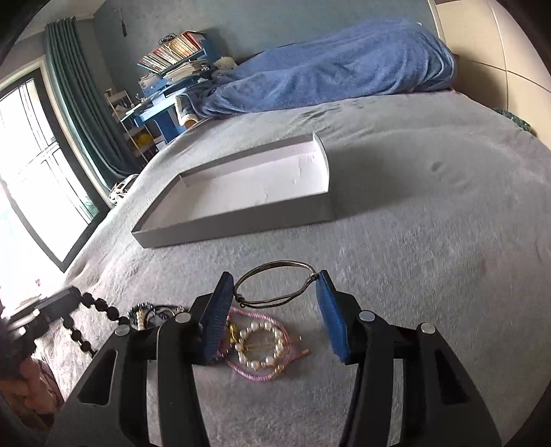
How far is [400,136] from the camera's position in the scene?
32.8cm

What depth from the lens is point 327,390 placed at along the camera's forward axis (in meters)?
0.103

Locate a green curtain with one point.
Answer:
(69, 113)

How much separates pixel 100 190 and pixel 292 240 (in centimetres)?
222.3

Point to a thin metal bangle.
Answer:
(276,284)

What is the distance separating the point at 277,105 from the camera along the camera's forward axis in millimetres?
829

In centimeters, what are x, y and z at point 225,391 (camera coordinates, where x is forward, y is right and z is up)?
(11.9, -3.6, -12.3)

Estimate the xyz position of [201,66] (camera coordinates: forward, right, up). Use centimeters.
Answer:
(106.8, -48.2, 107.6)

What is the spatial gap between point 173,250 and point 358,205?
0.247 meters

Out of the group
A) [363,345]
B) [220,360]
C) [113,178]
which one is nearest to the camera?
[363,345]

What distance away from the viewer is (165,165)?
627 millimetres

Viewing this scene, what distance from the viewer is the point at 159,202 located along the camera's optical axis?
351mm

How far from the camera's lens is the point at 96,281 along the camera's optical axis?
28.2 cm

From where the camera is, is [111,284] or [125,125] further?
[125,125]

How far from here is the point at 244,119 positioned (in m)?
0.808

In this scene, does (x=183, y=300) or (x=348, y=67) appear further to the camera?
(x=348, y=67)

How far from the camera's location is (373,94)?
659mm

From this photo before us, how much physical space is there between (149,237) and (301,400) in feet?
0.910

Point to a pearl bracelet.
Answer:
[260,349]

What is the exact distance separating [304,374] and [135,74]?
250.8 cm
